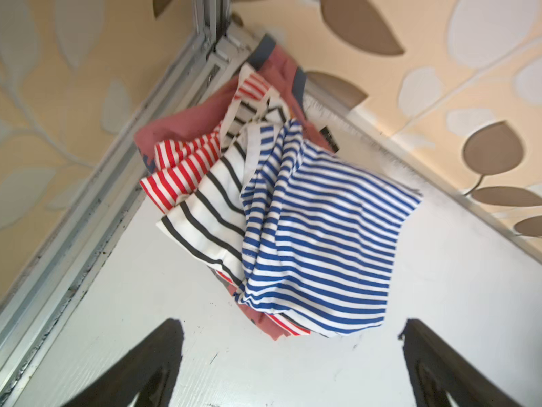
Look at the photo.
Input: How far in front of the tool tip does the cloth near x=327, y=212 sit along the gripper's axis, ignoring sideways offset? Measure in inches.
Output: Roughly 6.0 inches.
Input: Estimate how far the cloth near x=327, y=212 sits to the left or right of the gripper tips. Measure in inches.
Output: Right 1.4 inches.
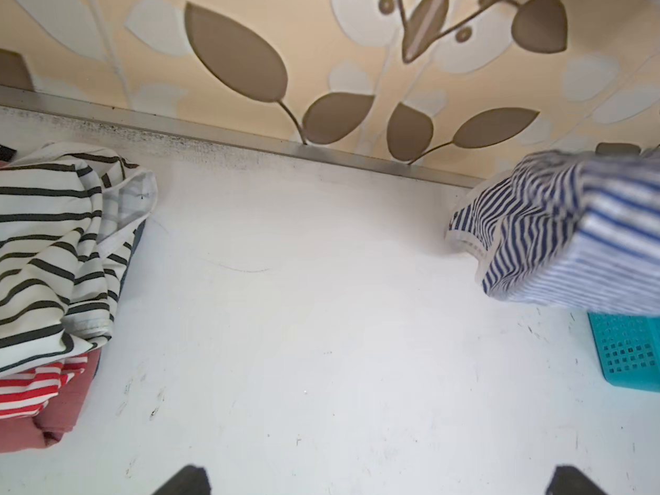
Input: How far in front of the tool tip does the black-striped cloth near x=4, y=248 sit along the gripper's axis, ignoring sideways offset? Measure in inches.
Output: Roughly 6.8 inches.
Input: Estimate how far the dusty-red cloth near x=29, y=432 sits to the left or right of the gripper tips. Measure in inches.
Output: Left 9.6 inches.
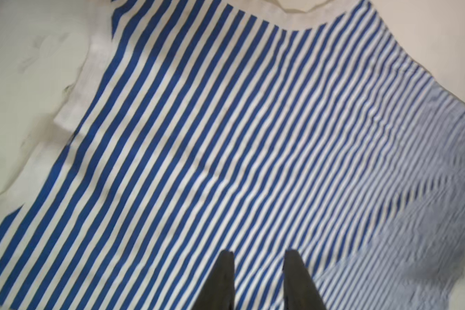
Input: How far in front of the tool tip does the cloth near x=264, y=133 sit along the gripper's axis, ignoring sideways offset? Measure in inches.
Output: Roughly 4.7 inches.
